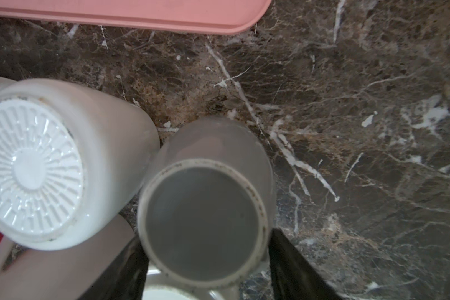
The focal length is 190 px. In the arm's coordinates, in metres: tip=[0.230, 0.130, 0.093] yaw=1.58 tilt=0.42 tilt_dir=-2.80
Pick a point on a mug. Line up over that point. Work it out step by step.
Mug: pixel (62, 146)
Where the gripper would land: (219, 184)
Gap right in the picture ≈ -0.073 m
Gap up in the picture ≈ 0.045 m
Picture right, in the arm's axes = (cos(yaw), sin(yaw)) = (cos(1.58), sin(1.58)) = (-0.009, 1.000)
Picture up, in the arm's axes = (-sin(yaw), cos(yaw)) = (-1.000, -0.009)
Move = gap right × picture right + gap up × picture up = -0.073 × (-0.009, 1.000) + 0.045 × (-1.000, -0.009) = (-0.044, -0.073) m
New position = tip + move = (0.230, 0.130) + (-0.044, -0.073) = (0.186, 0.057) m
Distance to move = √((-0.044)² + (-0.073)²) = 0.085 m
Already lined up (within 0.02 m)? 0.085 ≥ 0.02, so no
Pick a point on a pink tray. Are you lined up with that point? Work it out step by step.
Pink tray: pixel (198, 0)
Where the gripper would land: (219, 184)
Gap right in the picture ≈ -0.018 m
Gap up in the picture ≈ 0.152 m
Picture right, in the arm's axes = (cos(yaw), sin(yaw)) = (cos(1.58), sin(1.58)) = (-0.009, 1.000)
Picture up, in the arm's axes = (-sin(yaw), cos(yaw)) = (-1.000, -0.009)
Move = gap right × picture right + gap up × picture up = -0.018 × (-0.009, 1.000) + 0.152 × (-1.000, -0.009) = (-0.152, -0.019) m
New position = tip + move = (0.230, 0.130) + (-0.152, -0.019) = (0.078, 0.111) m
Distance to move = √((-0.152)² + (-0.019)²) = 0.153 m
Lined up (within 0.02 m)? 0.153 ≥ 0.02, so no
